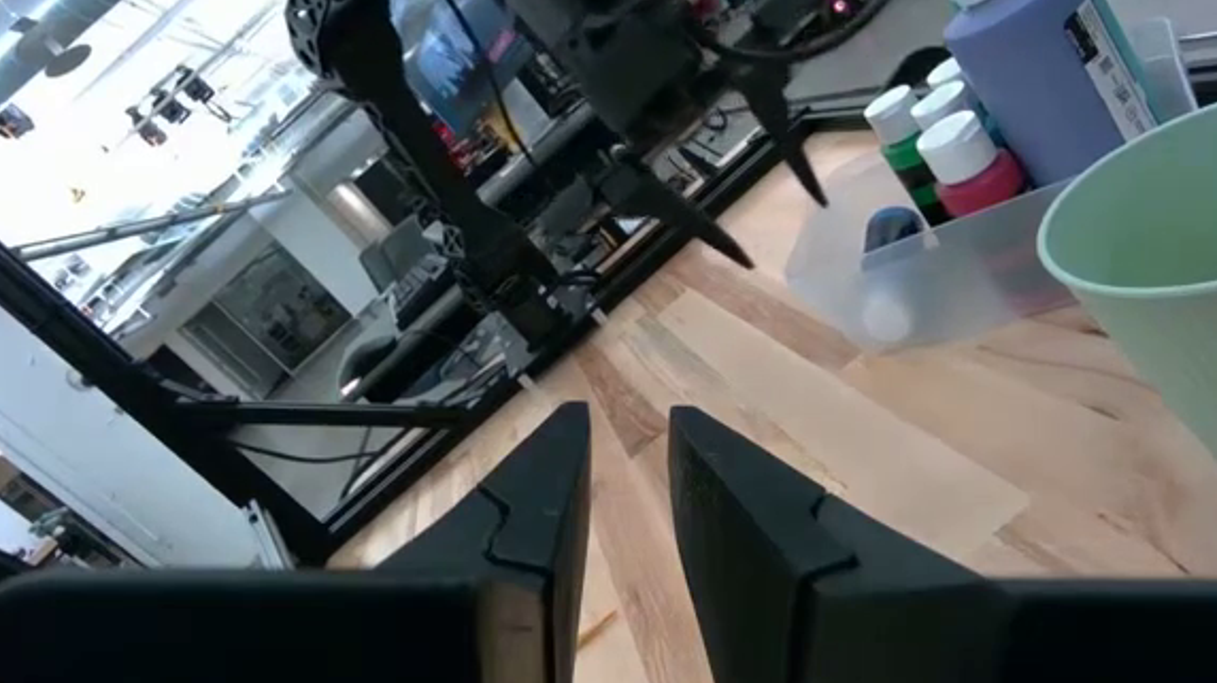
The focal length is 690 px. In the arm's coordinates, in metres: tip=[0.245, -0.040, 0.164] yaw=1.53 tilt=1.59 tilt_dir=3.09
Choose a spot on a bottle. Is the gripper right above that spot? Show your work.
Bottle: pixel (1026, 37)
Going straight down, the gripper lands: below the image
Error right in the image ~ 0.180 m
Error up in the image ~ 0.206 m
Image right, in the arm's axes = (cos(yaw), sin(yaw)) = (cos(1.53), sin(1.53)) = (0.041, 0.999)
Image up, in the arm's axes = (-sin(yaw), cos(yaw)) = (-0.999, 0.041)
Move = error right * image right + error up * image up = 0.180 * (0.041, 0.999) + 0.206 * (-0.999, 0.041) = (-0.198, 0.188) m
Target = tip + move = (0.245, -0.040) + (-0.198, 0.188) = (0.047, 0.148) m
Length of the move = sqrt((-0.198)**2 + 0.188**2) = 0.273 m
Lined up (within 0.02 m)? 0.273 >= 0.02, so no
